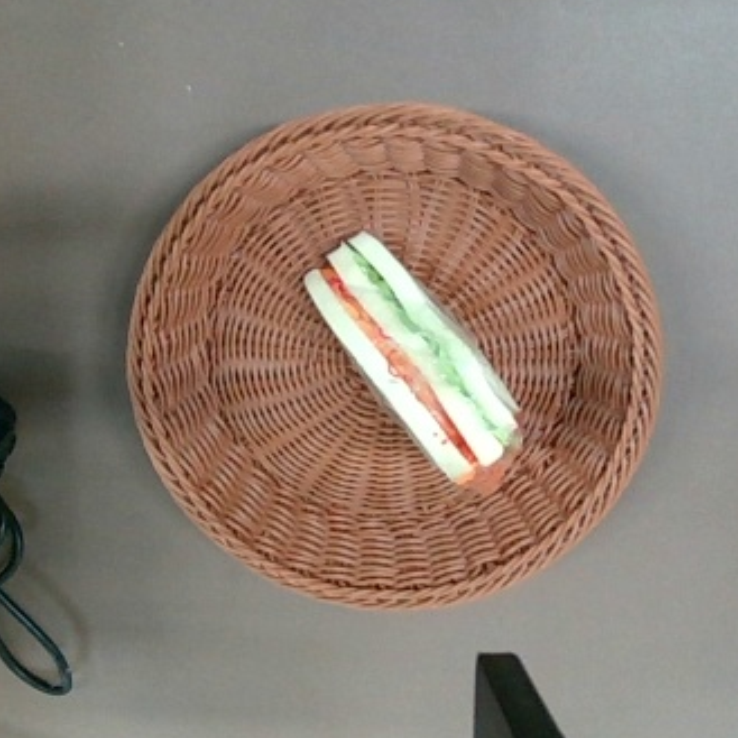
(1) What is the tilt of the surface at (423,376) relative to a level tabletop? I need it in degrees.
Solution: 44
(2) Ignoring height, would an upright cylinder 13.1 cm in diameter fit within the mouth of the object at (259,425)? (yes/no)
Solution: yes
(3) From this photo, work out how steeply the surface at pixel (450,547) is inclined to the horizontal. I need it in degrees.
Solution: 53
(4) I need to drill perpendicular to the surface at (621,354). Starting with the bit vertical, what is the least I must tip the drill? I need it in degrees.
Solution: 65
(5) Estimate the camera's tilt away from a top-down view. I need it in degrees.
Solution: 19
